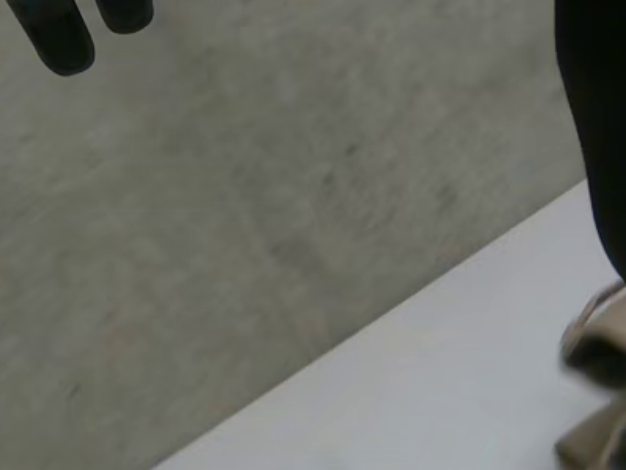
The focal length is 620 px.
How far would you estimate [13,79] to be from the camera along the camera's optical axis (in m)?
0.535

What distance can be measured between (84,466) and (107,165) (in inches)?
10.72

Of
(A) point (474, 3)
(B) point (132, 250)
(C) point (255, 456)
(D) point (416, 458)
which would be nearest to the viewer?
(D) point (416, 458)

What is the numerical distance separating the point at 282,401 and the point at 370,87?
33.1 cm

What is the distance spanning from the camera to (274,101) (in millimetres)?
614

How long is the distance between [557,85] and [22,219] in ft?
1.979

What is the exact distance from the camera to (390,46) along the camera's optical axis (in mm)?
656

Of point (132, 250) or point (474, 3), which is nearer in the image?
point (132, 250)

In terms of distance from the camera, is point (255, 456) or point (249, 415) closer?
point (255, 456)

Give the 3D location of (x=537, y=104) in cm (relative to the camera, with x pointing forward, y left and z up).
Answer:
(71.9, -26.3, 15.4)

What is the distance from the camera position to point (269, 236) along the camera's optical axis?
61.6 cm

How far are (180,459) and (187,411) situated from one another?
45mm

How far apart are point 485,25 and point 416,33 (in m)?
0.091

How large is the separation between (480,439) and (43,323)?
384 mm

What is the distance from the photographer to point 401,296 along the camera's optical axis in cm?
66.4

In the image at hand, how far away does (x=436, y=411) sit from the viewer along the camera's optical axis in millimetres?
423

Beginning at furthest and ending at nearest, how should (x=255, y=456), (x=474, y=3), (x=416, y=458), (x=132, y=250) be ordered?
(x=474, y=3) > (x=132, y=250) > (x=255, y=456) > (x=416, y=458)

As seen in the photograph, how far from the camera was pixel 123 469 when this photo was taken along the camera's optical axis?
572 mm

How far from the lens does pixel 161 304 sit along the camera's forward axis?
582 mm

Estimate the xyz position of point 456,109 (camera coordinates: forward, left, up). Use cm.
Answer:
(68.3, -16.0, 14.1)

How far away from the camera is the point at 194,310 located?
592 millimetres

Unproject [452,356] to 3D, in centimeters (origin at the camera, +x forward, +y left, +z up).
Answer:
(48.7, -10.9, -9.4)
